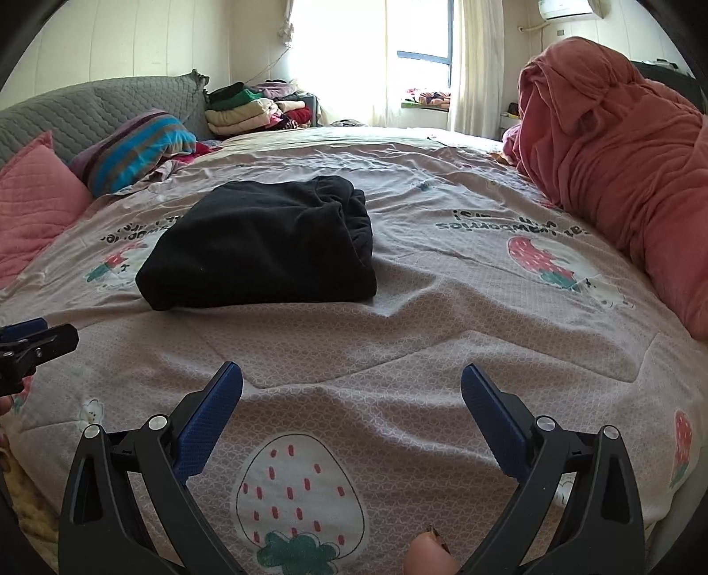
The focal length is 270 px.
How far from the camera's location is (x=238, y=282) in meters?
0.184

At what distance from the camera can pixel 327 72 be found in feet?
6.913

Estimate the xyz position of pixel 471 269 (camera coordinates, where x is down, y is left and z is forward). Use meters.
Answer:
(-0.021, -0.115, 0.245)

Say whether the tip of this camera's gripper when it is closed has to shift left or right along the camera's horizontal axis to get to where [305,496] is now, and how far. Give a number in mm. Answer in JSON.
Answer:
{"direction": "left", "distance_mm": 21}

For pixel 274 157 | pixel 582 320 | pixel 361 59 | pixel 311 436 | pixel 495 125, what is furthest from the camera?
pixel 495 125

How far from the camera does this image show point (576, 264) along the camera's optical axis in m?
0.265

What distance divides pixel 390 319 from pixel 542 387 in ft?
0.363

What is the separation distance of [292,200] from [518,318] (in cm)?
24.2

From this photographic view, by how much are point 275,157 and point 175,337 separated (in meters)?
0.652

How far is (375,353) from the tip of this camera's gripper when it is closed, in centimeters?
3.7

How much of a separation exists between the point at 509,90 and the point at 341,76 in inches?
73.32

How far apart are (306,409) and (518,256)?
0.924ft

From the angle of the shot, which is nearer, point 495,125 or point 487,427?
point 487,427

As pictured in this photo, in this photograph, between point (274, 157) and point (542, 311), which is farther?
point (274, 157)

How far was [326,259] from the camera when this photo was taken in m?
0.188

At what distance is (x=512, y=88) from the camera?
6.568 feet

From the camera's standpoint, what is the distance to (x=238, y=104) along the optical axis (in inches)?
58.60

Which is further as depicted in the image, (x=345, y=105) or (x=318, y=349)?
(x=345, y=105)

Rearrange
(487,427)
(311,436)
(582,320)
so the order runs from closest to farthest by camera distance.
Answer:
(487,427), (311,436), (582,320)

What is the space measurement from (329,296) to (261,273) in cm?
5.2

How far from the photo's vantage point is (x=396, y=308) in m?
0.184

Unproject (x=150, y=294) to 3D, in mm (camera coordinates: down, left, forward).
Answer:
(3, 166, 179)

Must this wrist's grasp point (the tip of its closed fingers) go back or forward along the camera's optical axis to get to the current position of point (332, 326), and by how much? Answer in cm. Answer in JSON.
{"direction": "forward", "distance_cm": 5.1}

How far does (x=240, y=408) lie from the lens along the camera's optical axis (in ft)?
0.403

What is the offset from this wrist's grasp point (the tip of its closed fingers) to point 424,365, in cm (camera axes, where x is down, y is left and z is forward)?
(0.7, -4.2, 2.3)

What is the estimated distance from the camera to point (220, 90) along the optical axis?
1.437 metres

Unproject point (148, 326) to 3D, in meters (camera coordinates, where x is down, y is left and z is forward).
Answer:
(0.030, 0.173, 0.182)
